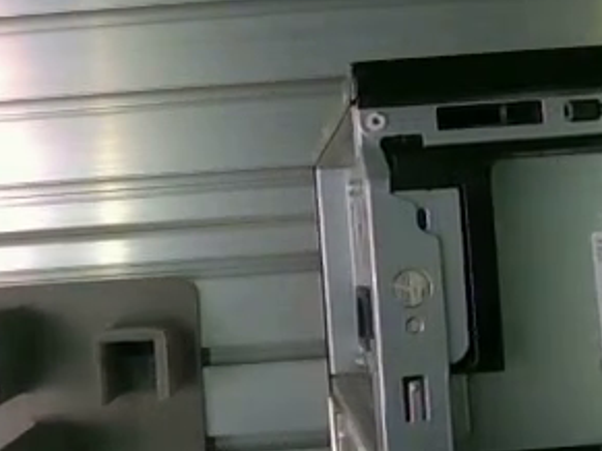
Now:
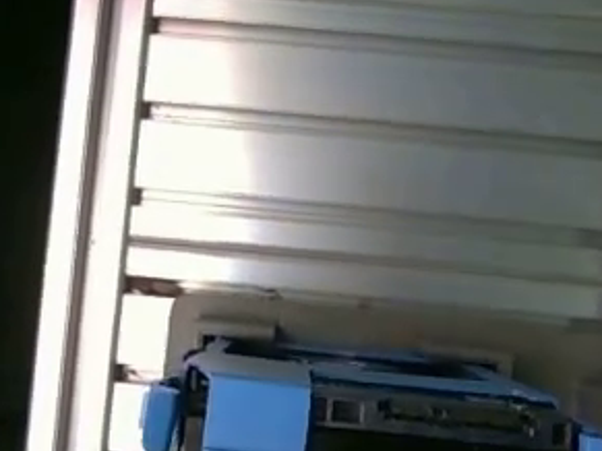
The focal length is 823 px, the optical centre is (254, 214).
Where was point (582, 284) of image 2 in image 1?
[110, 234]
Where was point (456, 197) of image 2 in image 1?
out of view
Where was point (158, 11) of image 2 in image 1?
out of view
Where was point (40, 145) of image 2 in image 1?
out of view
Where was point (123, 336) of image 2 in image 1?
out of view
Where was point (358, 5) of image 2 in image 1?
out of view
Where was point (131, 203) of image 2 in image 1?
out of view
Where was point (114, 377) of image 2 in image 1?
out of view
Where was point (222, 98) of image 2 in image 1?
out of view
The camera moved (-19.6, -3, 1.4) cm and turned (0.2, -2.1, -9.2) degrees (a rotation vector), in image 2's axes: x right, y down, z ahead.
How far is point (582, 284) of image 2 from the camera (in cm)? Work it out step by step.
Same point in image 1: (110, 234)
Lens distortion: small
Corrected for the turn = (110, 234) rotated by (-0.2, 2.1, 9.2) degrees = (139, 216)
Disparity in x = 139 - 582 = -443 px
Pixels from centre = 139 - 254 = -115 px
Depth = (focal length · move right - pixels from centre · move ahead) / disparity = (823 · (-19.6) - (-115) · 1.4) / (-443) = (-16130.8 - (-161)) / (-443) = -15969.8 / (-443) = 36.0 cm
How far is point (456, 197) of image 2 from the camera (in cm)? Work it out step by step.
Same point in image 1: out of view, so can't triangulate
Depth ≈ 36.4 cm
